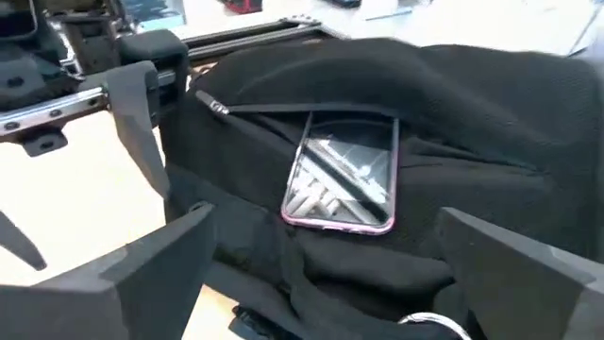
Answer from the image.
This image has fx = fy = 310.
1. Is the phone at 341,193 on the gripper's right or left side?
From what I can see, right.
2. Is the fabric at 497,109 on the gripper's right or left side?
From what I can see, right.
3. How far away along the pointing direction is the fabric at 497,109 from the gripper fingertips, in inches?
Roughly 5 inches ahead of the tips.
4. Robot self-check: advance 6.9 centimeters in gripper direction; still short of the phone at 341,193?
Yes.
